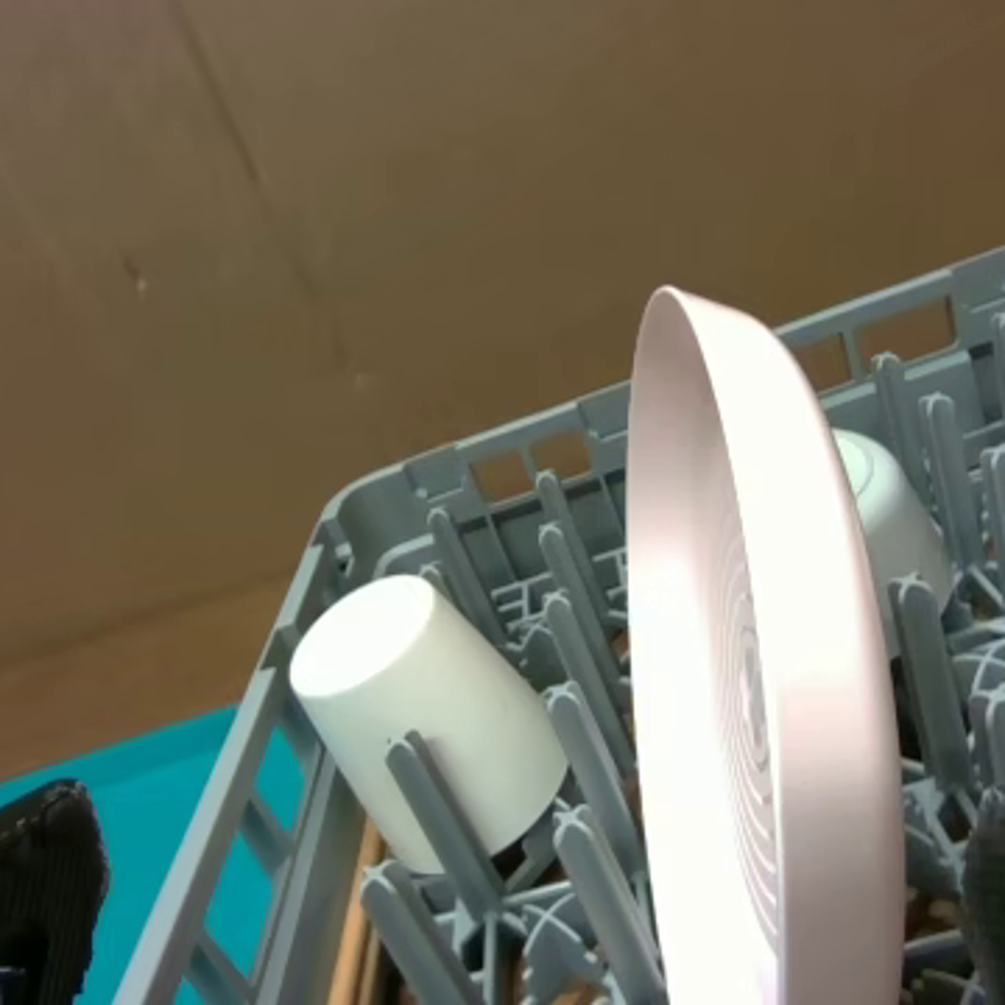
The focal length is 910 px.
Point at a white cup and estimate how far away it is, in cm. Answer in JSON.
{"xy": [400, 671], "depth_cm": 28.2}
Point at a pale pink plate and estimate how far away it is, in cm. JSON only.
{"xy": [797, 738], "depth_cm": 11.6}
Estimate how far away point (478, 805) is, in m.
0.297
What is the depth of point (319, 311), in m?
0.586
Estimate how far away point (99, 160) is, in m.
0.546
